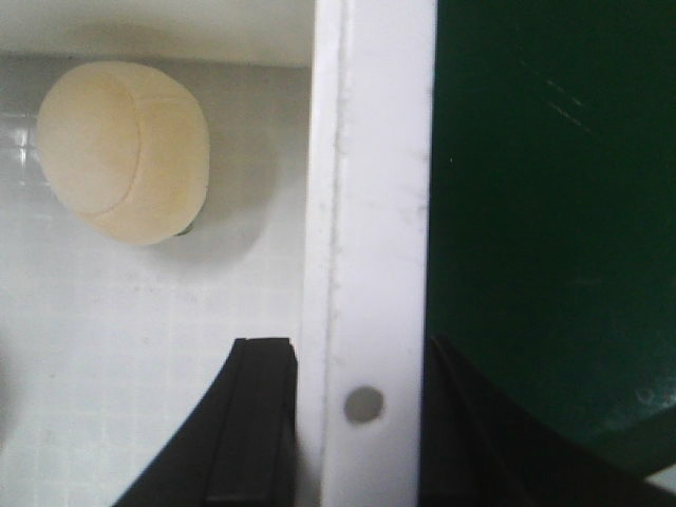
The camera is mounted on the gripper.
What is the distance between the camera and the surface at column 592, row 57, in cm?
Depth: 25.4 cm.
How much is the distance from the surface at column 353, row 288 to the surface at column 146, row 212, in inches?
It comes to 6.4 in.
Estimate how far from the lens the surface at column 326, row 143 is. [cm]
The depth is 8.1 cm.
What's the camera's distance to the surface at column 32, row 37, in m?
Close to 0.246 m.
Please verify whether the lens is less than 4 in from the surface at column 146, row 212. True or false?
false
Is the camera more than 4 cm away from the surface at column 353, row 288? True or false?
true
